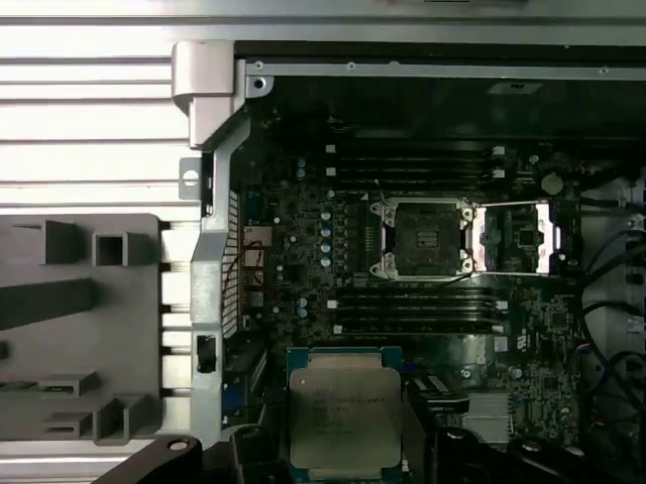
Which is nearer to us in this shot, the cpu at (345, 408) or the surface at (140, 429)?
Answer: cpu at (345, 408)
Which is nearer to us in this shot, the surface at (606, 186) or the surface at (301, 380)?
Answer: surface at (301, 380)
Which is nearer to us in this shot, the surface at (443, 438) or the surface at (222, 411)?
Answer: surface at (443, 438)
